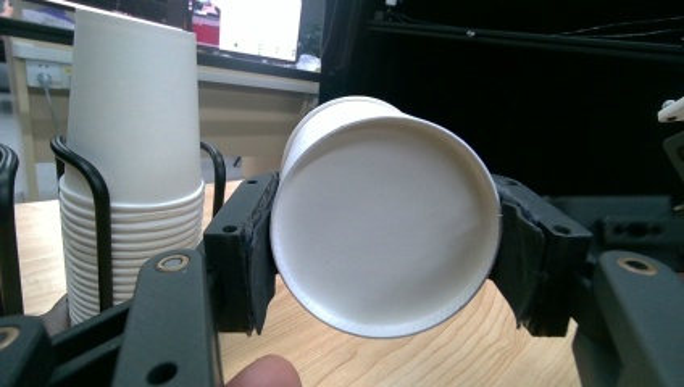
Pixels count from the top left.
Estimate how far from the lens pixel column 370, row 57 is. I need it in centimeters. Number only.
140.6
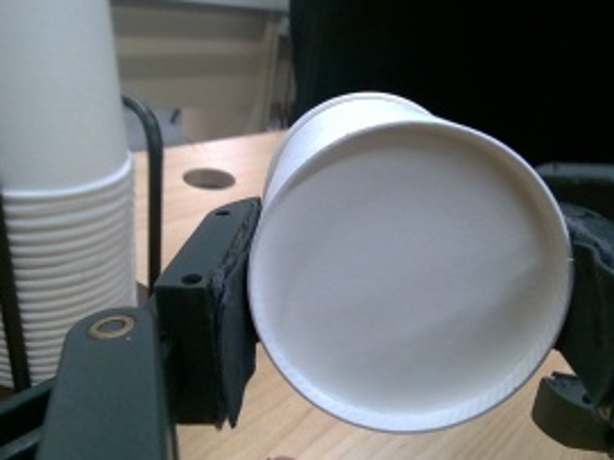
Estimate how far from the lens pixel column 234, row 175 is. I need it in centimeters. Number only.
50.4
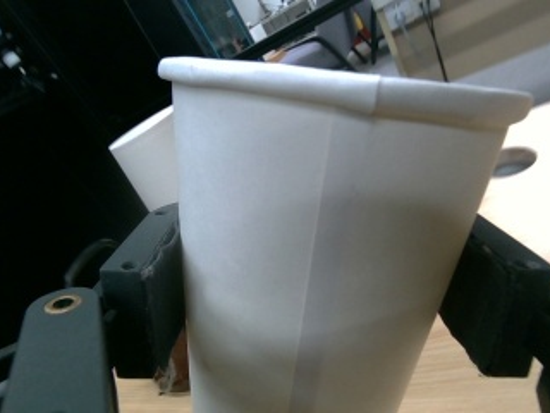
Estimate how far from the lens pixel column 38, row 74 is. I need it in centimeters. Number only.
118.5
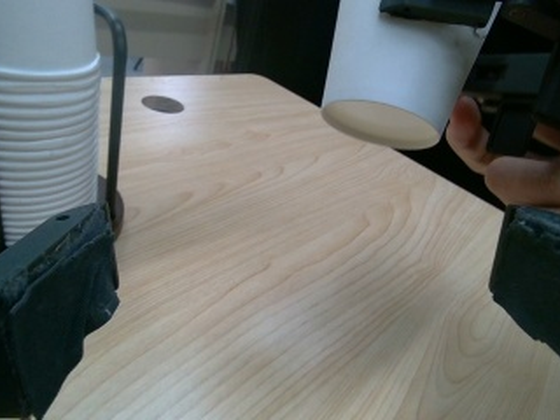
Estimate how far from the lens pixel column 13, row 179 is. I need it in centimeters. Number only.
17.7
